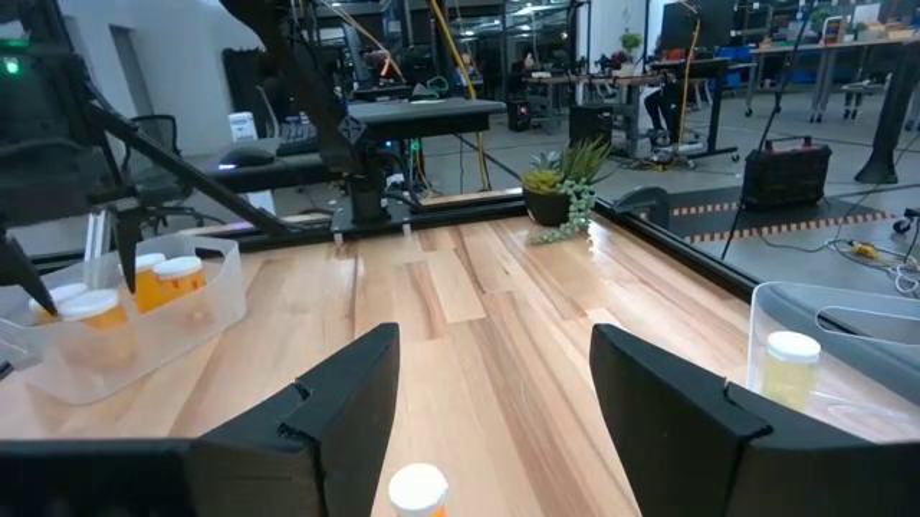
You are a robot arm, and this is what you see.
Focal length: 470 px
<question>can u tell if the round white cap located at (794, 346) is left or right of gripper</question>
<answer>right</answer>
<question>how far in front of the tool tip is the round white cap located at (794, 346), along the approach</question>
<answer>15.1 cm</answer>
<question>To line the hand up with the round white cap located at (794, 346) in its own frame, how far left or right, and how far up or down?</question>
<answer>right by 19.7 cm; down by 9.4 cm</answer>
